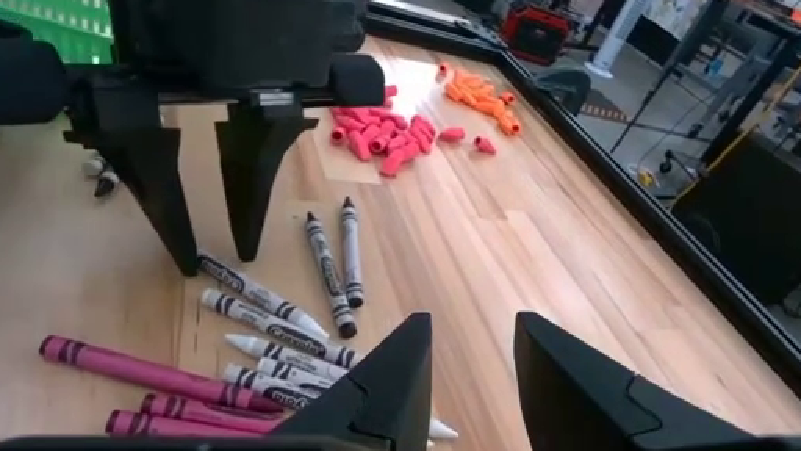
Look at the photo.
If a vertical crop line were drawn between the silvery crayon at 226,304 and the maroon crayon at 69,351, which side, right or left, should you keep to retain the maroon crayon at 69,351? left
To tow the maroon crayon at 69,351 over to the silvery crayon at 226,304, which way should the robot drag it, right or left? right
